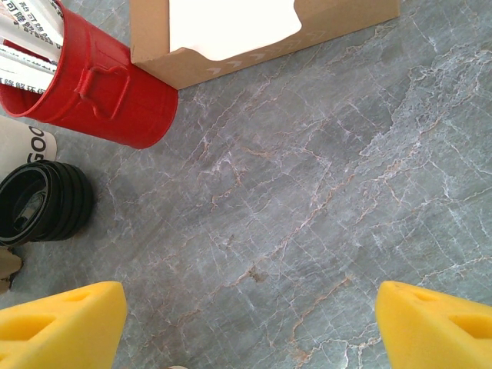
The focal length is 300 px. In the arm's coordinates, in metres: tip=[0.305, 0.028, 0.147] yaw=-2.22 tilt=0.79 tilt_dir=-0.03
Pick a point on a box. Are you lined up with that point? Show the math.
Box: at (327, 19)
Going straight down, the gripper lands at: (347, 259)
Offset right in the picture ~ 0.000 m
Offset up in the picture ~ 0.165 m
Picture right, in the arm's axes = (cos(yaw), sin(yaw)) = (cos(-2.22), sin(-2.22)) = (-0.605, -0.797)
Picture up, in the arm's axes = (-sin(yaw), cos(yaw)) = (0.797, -0.605)
Move = offset right * picture right + offset up * picture up = 0.000 * (-0.605, -0.797) + 0.165 * (0.797, -0.605) = (0.132, -0.100) m
Target = tip + move = (0.305, 0.028) + (0.132, -0.100) = (0.437, -0.072) m
Distance to move = sqrt(0.132**2 + (-0.100)**2) = 0.166 m
Lined up (within 0.02 m)? 0.166 >= 0.02, so no
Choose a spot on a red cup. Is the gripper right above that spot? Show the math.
Red cup: at (101, 96)
Going straight down, the gripper lands at: (347, 259)
Offset right in the picture ~ -0.160 m
Offset up in the picture ~ 0.122 m
Picture right, in the arm's axes = (cos(yaw), sin(yaw)) = (cos(-2.22), sin(-2.22)) = (-0.605, -0.797)
Picture up, in the arm's axes = (-sin(yaw), cos(yaw)) = (0.797, -0.605)
Move = offset right * picture right + offset up * picture up = -0.160 * (-0.605, -0.797) + 0.122 * (0.797, -0.605) = (0.194, 0.054) m
Target = tip + move = (0.305, 0.028) + (0.194, 0.054) = (0.499, 0.082) m
Distance to move = sqrt(0.194**2 + 0.054**2) = 0.201 m
Lined up (within 0.02 m)? 0.201 >= 0.02, so no
